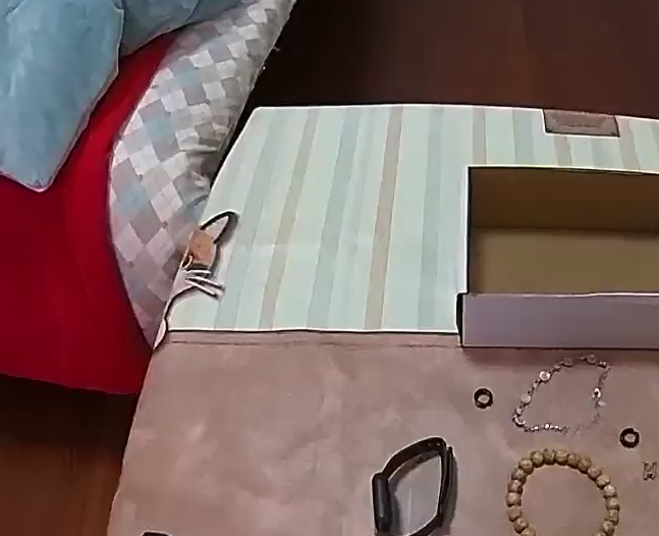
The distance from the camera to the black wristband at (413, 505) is 38.7 cm.
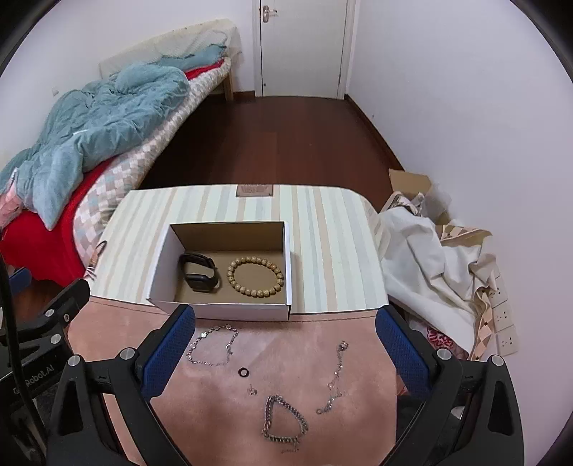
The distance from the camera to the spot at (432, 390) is 4.6 cm.
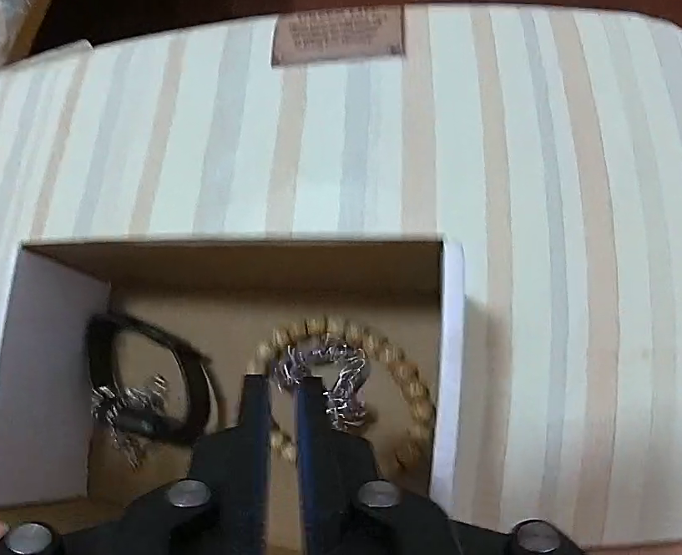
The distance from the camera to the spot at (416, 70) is 24.7 cm.
